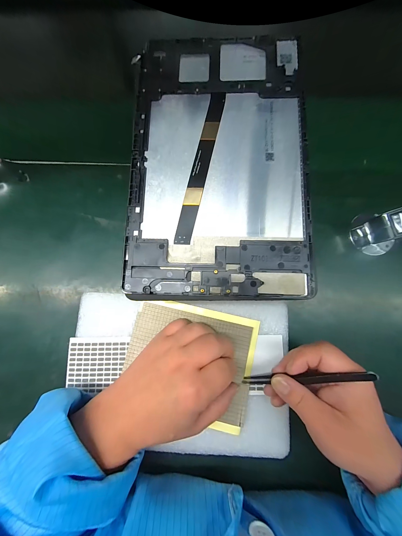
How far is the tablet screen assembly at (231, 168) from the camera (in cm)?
18.1
